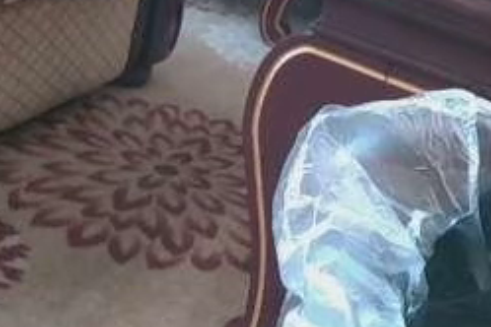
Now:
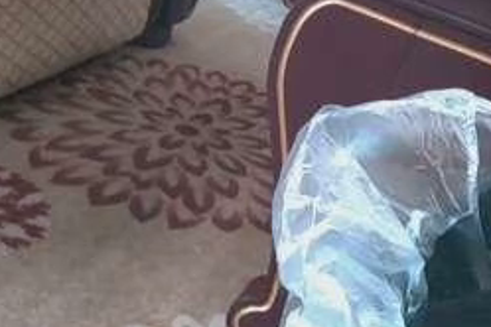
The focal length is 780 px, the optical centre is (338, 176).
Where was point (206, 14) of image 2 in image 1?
[185, 53]
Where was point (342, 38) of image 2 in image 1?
[315, 85]
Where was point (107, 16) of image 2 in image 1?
[87, 59]
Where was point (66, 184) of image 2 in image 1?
[45, 225]
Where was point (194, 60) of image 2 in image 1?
[174, 99]
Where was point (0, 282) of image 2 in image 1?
out of view
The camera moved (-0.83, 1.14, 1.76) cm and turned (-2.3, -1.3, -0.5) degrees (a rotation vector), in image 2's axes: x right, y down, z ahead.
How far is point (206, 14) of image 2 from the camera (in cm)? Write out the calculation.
Same point in image 1: (185, 53)
Lens distortion: small
Without the rotation = (185, 53) rotated by (2.3, 1.3, 0.5) degrees = (203, 20)
Disparity in y = 20 − 14 = 6 px, too small to triangulate
Estimated depth ≈ 177.8 cm
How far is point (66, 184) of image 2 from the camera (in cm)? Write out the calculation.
Same point in image 1: (45, 225)
Lens distortion: small
Without the rotation = (45, 225) rotated by (2.3, 1.3, 0.5) degrees = (65, 191)
Disparity in y = 191 − 184 = 7 px, too small to triangulate
Estimated depth ≈ 102.7 cm
